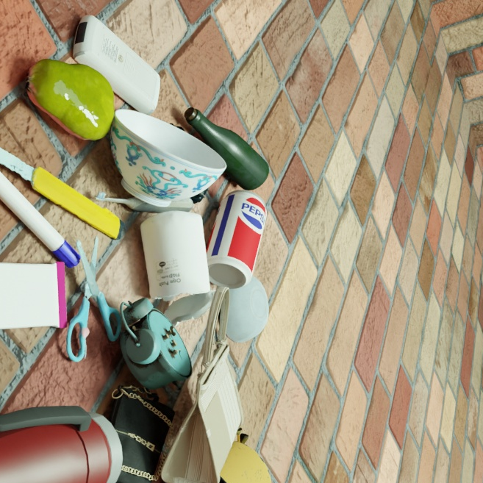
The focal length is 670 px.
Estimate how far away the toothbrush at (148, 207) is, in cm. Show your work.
Opposite edges: (95, 199), (193, 206)
Physical span parallel to the image plane ≈ 12.1 cm
Span in the image = sqrt((193 - 95)^2 + (206 - 199)^2) = 98 px
Depth = focal length * physical span / span in the image = 670 * 12.1 / 98 = 82.7 cm
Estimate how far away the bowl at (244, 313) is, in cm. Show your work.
Opposite edges: (253, 277), (248, 340)
Physical span parallel to the image plane ≈ 9.3 cm
Span in the image = sqrt((253 - 248)^2 + (340 - 277)^2) = 63 px
Depth = focal length * physical span / span in the image = 670 * 9.3 / 63 = 98.9 cm
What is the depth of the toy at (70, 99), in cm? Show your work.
Opposite edges: (32, 65), (109, 130)
Physical span parallel to the image plane ≈ 10.8 cm
Span in the image = sqrt((109 - 32)^2 + (130 - 65)^2) = 101 px
Depth = focal length * physical span / span in the image = 670 * 10.8 / 101 = 71.6 cm
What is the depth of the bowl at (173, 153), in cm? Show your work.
Opposite edges: (111, 124), (221, 175)
Physical span parallel to the image plane ≈ 14.4 cm
Span in the image = sqrt((221 - 111)^2 + (175 - 124)^2) = 121 px
Depth = focal length * physical span / span in the image = 670 * 14.4 / 121 = 79.7 cm
